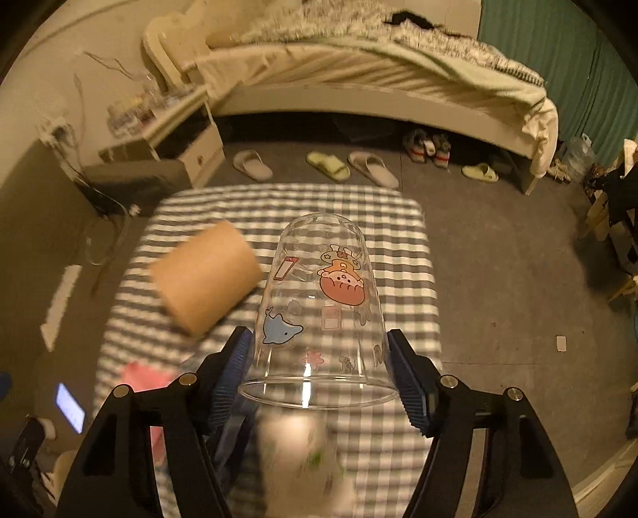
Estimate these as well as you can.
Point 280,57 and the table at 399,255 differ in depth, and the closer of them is the table at 399,255.
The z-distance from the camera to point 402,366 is 3.4 inches.
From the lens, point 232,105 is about 39.4 inches away.
